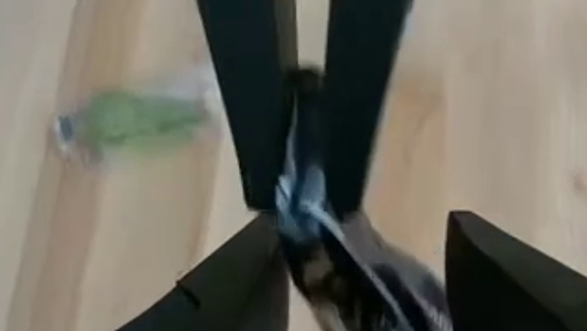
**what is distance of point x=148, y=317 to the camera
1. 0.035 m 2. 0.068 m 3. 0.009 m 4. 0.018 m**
2. 0.068 m

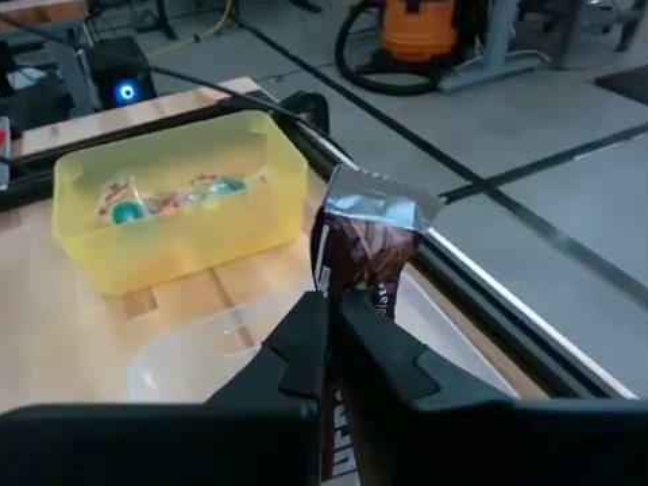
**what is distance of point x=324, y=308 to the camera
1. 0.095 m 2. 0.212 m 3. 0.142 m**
1. 0.095 m

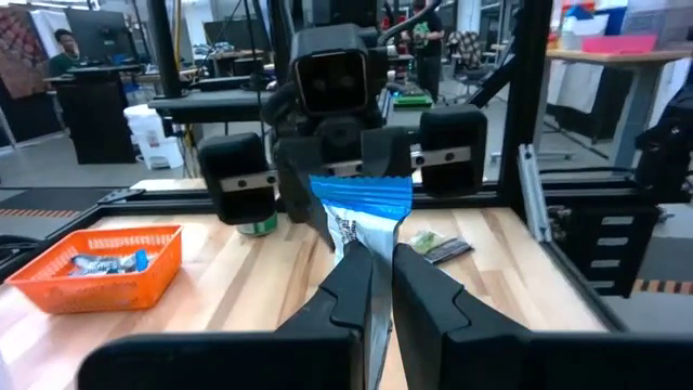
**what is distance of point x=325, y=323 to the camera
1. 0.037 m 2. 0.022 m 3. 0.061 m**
3. 0.061 m

